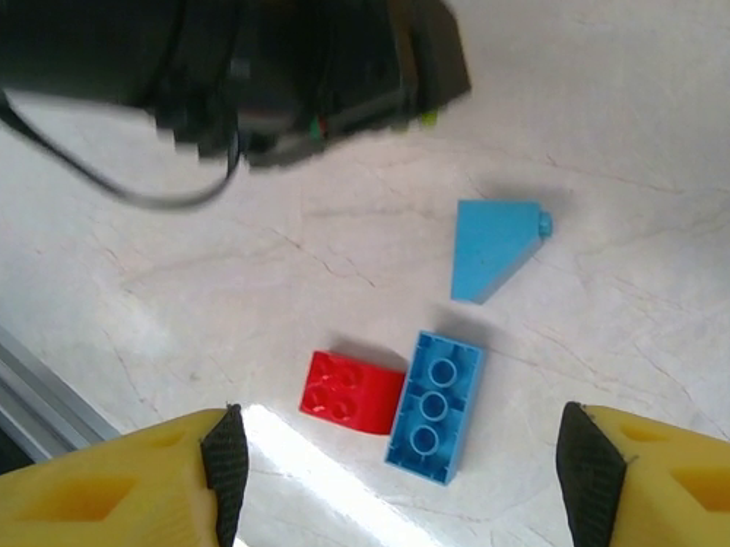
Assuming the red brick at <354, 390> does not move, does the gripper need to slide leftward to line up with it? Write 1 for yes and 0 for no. 1
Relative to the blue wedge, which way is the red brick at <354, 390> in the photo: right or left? left
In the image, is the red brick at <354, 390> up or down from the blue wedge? down
